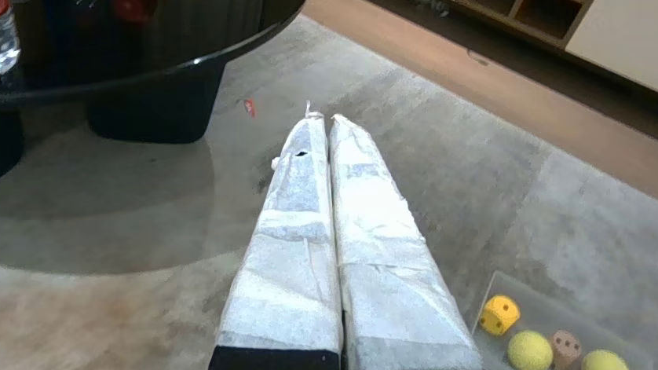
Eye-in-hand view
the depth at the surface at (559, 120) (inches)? 59.7 in
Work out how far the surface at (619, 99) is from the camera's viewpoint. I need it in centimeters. 166.2 cm
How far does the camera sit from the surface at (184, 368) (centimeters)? 74.4 cm
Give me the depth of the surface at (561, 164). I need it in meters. 1.356 m
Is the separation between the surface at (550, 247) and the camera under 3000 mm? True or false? true
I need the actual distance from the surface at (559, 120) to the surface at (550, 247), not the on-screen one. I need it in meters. 0.541 m
